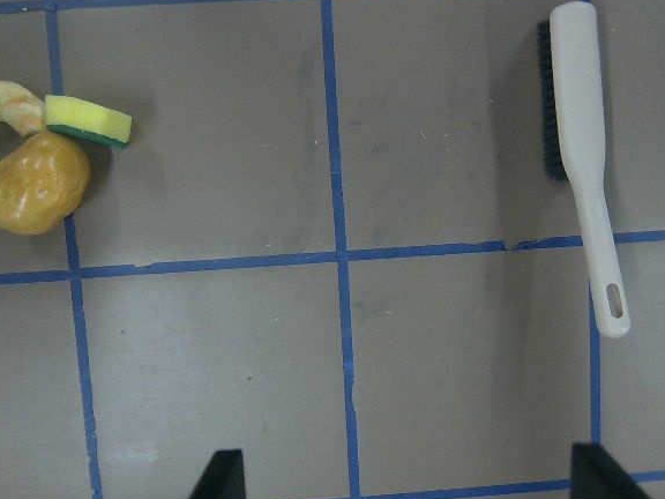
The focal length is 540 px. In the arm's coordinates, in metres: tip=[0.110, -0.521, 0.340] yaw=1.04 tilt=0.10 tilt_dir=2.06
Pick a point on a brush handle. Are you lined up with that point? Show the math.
Brush handle: pixel (606, 281)
Spot straight below the gripper: (362, 319)
Gap right in the image ≈ 0.191 m
Gap up in the image ≈ 0.036 m
Image right, in the arm's axes = (cos(yaw), sin(yaw)) = (cos(1.04), sin(1.04)) = (0.506, 0.862)
Image up, in the arm's axes = (-sin(yaw), cos(yaw)) = (-0.862, 0.506)
Move = gap right × image right + gap up × image up = 0.191 × (0.506, 0.862) + 0.036 × (-0.862, 0.506) = (0.066, 0.183) m
Target = tip + move = (0.110, -0.521) + (0.066, 0.183) = (0.176, -0.338) m
Length of the move = √(0.066² + 0.183²) = 0.195 m
Lined up (within 0.02 m)? 0.195 ≥ 0.02, so no
